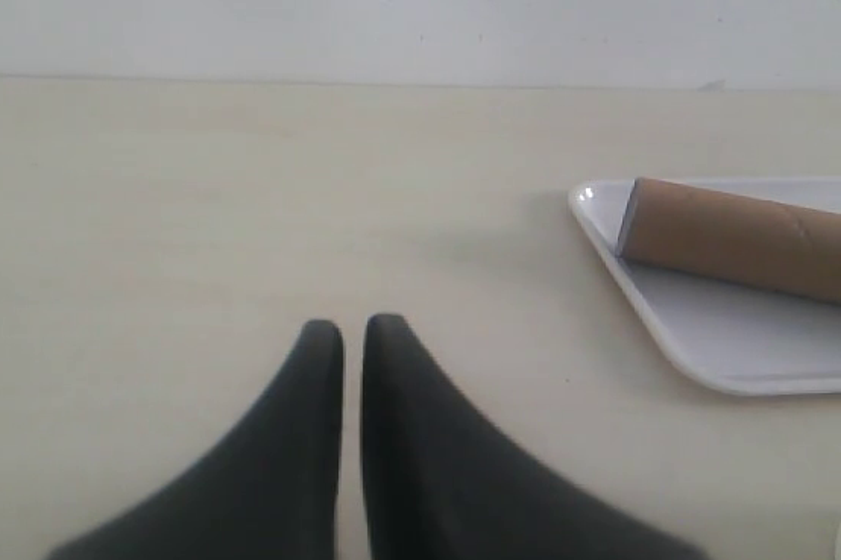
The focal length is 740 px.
Query: Does the cardboard tube need moving right or left to be centred horizontally in the frame?
Result: Left.
Query: Which sideways move, left or right, lines the gripper up with the white tray at column 738, row 339?
Result: Right.
Query: The cardboard tube is the goal: which vertical direction on screen gets the white tray at column 738, row 339 there?
Result: Up.
Query: Determine whether a 11 centimetres forward translation of the gripper moves the fingertips beyond the point level with the cardboard tube. Return a boolean.
Result: False
